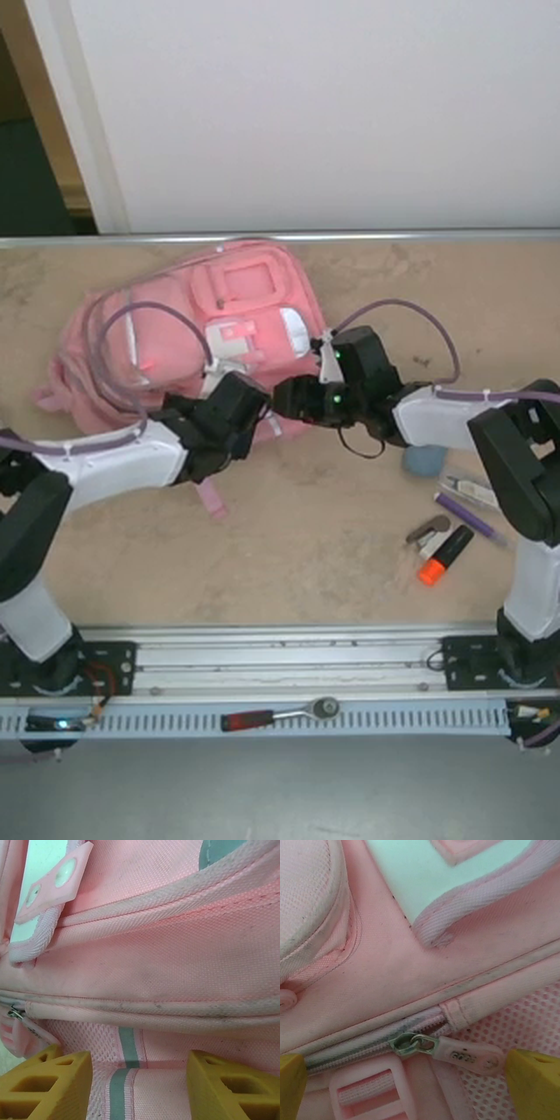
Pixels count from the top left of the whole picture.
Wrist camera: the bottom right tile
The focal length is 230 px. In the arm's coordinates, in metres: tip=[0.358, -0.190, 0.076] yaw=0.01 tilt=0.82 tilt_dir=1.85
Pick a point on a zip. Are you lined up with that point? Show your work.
Zip: at (357, 1053)
Going straight down, the gripper lands at: (404, 1061)
Offset right in the image ≈ -0.018 m
Offset up in the image ≈ 0.003 m
Image right, in the arm's axes = (cos(yaw), sin(yaw)) = (cos(0.01), sin(0.01)) = (1.000, 0.010)
Image up, in the arm's axes = (-sin(yaw), cos(yaw)) = (-0.010, 1.000)
Move = offset right × image right + offset up × image up = -0.018 × (1.000, 0.010) + 0.003 × (-0.010, 1.000) = (-0.018, 0.003) m
Target = tip + move = (0.358, -0.190) + (-0.018, 0.003) = (0.340, -0.187) m
Length of the move = √((-0.018)² + 0.003²) = 0.018 m
Lined up (within 0.02 m)? 0.018 < 0.02, so yes
